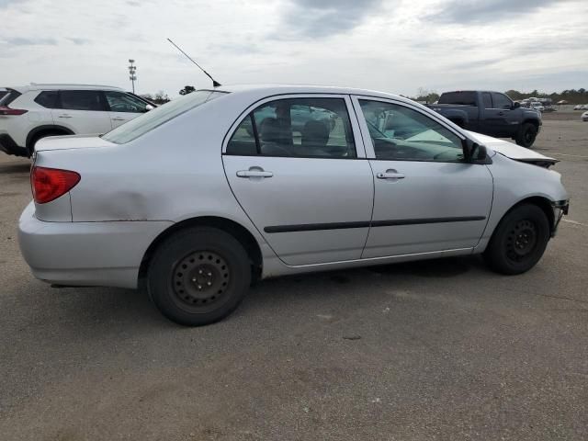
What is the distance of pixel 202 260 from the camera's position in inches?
126

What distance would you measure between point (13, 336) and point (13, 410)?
33.6 inches

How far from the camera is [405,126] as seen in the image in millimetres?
3885

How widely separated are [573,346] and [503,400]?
2.98ft

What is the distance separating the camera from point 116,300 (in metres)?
3.74

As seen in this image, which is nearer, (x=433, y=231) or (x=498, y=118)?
(x=433, y=231)

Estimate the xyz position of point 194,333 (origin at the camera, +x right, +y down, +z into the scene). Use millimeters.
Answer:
(-668, 760, 3232)

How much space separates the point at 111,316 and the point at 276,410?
5.32 feet

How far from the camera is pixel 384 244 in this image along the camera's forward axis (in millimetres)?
3762

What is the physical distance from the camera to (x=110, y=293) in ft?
12.7

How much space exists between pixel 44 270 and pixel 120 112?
7.96 metres

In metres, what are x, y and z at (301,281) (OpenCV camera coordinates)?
(0.07, 0.53, 4.19)

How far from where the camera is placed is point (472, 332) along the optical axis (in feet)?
10.8

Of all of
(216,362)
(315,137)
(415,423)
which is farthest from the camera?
(315,137)

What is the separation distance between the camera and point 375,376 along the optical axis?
2.76 m

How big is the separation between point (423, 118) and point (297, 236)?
1.46 meters

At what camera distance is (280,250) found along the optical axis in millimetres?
3428

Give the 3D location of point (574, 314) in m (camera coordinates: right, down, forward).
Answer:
(2.10, 0.70, 3.60)

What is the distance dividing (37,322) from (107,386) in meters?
1.05

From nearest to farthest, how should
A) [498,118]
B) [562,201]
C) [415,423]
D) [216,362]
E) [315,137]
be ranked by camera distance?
[415,423], [216,362], [315,137], [562,201], [498,118]

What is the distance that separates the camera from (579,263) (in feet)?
15.5

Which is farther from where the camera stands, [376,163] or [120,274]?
[376,163]

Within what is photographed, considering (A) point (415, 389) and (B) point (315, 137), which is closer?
(A) point (415, 389)
